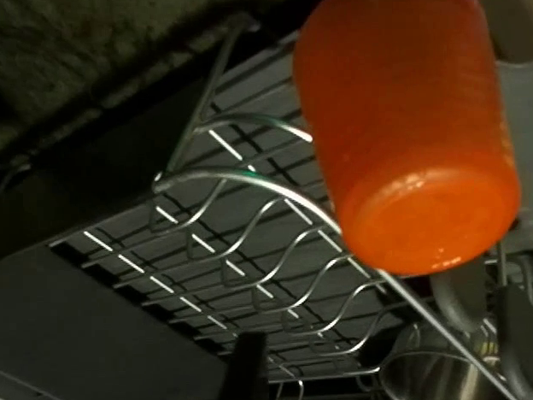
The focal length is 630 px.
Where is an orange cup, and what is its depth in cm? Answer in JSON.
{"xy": [395, 62], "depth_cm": 18.7}
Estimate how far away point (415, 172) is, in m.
0.176
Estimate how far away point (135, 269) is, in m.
0.478
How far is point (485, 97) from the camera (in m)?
0.186
